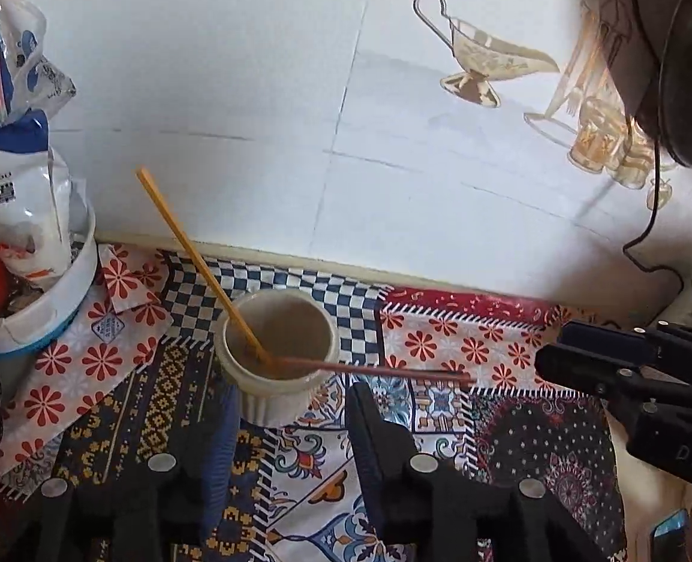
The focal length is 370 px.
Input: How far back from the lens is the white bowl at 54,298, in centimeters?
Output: Roughly 22.4 cm from the viewpoint.
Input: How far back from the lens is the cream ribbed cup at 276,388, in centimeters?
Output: Roughly 23.4 cm from the viewpoint.
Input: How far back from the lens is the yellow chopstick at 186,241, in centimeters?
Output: Roughly 22.9 cm from the viewpoint.
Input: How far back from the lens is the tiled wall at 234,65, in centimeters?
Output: Roughly 24.2 cm from the viewpoint.
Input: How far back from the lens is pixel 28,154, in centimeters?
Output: Roughly 15.8 cm from the viewpoint.
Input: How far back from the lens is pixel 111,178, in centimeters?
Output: Roughly 30.3 cm from the viewpoint.
